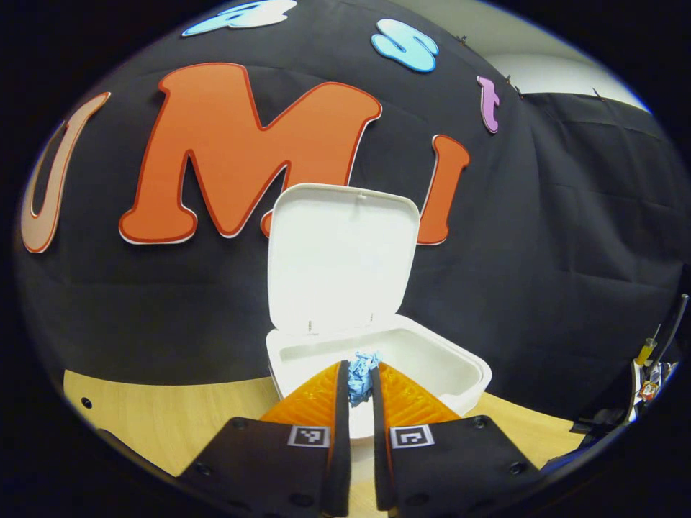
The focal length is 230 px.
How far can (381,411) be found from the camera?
7.3 cm

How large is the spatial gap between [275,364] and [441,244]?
475 millimetres

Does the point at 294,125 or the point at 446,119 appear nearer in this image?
the point at 294,125

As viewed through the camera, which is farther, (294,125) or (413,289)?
(413,289)

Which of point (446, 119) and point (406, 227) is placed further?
point (446, 119)

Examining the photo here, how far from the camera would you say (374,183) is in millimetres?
371

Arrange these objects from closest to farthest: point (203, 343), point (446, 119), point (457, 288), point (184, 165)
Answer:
point (184, 165) → point (203, 343) → point (446, 119) → point (457, 288)

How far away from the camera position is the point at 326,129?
287 mm

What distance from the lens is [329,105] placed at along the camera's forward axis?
0.893 ft

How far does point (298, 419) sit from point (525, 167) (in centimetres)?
81.7

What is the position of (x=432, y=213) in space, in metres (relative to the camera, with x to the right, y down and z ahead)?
(0.190, -0.115, 0.473)

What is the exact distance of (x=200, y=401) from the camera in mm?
305

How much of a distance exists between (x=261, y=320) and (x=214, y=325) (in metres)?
0.078

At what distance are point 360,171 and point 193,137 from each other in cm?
25.8

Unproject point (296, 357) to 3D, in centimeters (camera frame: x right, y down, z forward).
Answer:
(-5.9, 13.3, 24.7)

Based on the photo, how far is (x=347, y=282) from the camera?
0.279 m

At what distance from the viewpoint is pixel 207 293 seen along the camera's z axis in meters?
0.281

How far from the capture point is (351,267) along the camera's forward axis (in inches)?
10.84

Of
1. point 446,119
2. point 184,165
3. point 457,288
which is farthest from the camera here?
point 457,288

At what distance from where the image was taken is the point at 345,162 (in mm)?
324

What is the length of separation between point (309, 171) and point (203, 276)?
221 mm

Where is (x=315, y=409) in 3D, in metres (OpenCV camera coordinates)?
(-0.013, 0.069, 0.074)

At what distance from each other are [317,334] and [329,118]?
0.340 metres
